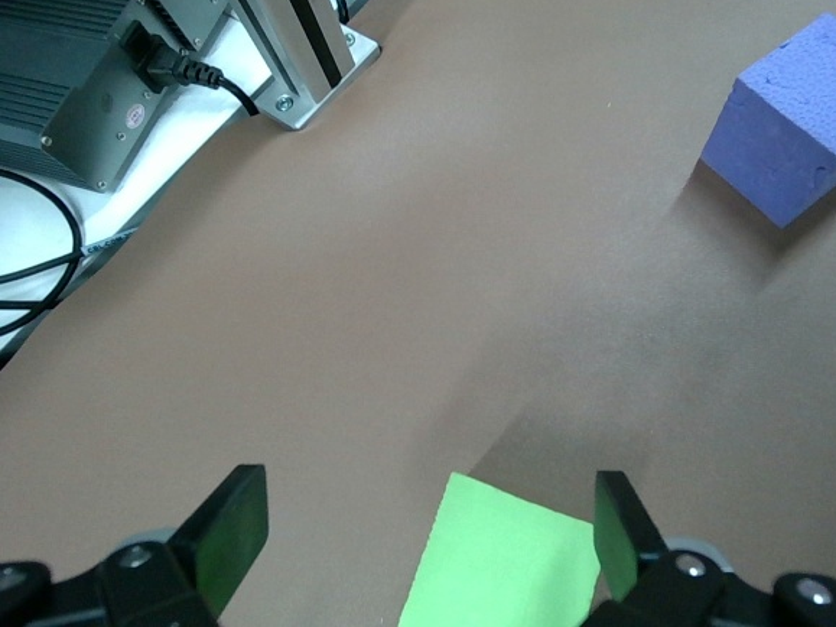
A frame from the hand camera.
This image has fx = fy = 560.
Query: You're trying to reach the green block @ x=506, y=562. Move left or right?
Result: Right, as far as I can tell.
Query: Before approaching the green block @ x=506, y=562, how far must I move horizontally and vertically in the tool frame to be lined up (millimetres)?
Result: It's 24 mm right and 37 mm down in the gripper's frame.
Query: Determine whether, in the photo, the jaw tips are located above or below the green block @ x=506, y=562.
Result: The jaw tips appear above the green block @ x=506, y=562 in the photo.
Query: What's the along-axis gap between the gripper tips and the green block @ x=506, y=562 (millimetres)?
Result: About 28 mm along the axis.
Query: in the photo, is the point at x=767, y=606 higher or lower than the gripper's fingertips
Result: In the photo, the point at x=767, y=606 appears lower than the gripper's fingertips.
